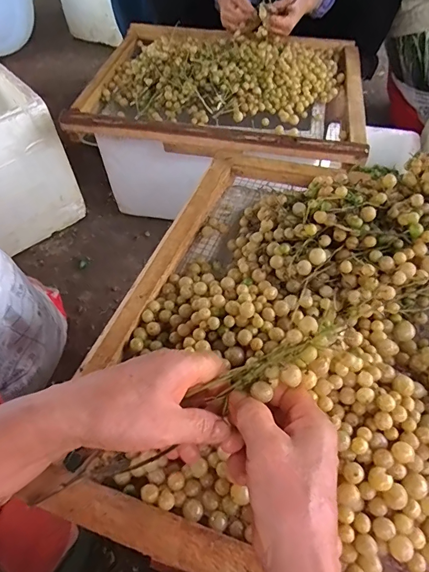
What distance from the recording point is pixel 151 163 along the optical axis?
104.0cm

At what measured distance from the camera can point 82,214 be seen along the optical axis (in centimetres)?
107.0

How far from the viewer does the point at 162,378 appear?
0.26m

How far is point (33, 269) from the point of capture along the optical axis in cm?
97.2

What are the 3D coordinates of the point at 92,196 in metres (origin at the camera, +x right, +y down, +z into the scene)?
(-0.318, -0.235, 1.058)

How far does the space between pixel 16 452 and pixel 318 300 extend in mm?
299

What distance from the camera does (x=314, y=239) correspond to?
0.45m

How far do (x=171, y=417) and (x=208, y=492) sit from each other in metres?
0.12

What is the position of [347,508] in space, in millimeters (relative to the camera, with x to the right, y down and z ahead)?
(99, 165, 302)

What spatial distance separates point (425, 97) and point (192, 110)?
0.69 meters

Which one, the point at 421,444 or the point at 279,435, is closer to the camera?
the point at 279,435

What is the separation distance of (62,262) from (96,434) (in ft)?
2.75

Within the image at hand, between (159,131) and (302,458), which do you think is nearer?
(302,458)

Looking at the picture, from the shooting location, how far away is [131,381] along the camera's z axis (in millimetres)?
251

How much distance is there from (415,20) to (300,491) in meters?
1.18

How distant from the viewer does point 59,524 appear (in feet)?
1.60

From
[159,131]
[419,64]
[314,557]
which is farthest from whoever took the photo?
[419,64]

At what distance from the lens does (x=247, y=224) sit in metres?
0.52

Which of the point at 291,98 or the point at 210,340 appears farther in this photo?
the point at 291,98

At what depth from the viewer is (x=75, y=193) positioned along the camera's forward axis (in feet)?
3.41

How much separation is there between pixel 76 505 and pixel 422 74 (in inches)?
48.79

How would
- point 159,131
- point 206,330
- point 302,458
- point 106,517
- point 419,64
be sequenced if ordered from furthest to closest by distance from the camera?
point 419,64
point 159,131
point 206,330
point 106,517
point 302,458

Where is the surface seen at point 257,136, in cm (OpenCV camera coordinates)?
(8.1, -28.4, 76.9)
